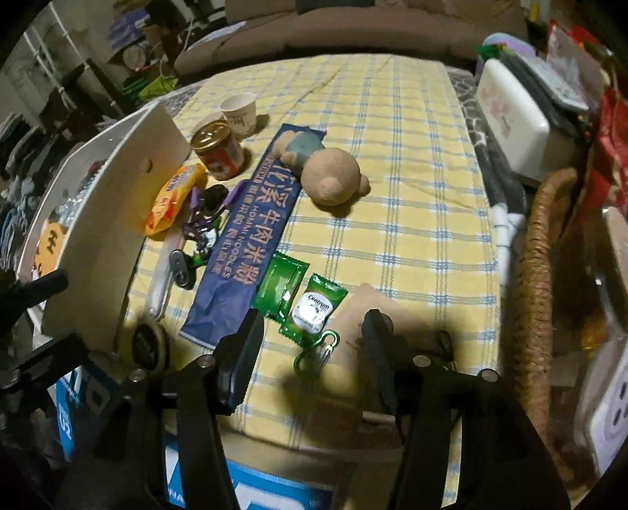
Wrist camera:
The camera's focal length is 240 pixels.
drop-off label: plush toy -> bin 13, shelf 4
Please report the distance between the lens and the surface at (470, 231). Report lengths in cm. 18.7 cm.
The point at (316, 351) — depth (cm)? 17.5 cm.
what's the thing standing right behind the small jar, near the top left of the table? a paper cup
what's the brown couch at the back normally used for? sitting or lounging
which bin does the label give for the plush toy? The label says bin 13.
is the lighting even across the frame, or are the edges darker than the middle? edges darker than the middle
